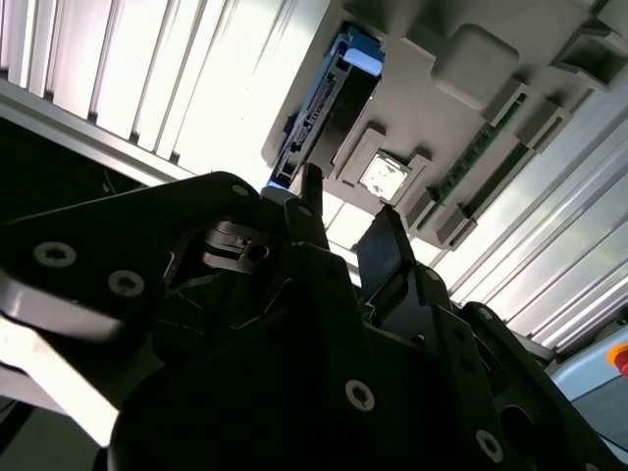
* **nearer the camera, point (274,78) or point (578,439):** point (578,439)
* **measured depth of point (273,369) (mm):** 72
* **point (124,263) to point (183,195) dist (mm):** 30
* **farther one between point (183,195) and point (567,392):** point (567,392)
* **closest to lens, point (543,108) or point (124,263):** point (124,263)
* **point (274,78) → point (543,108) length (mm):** 218
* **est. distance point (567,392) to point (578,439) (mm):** 451
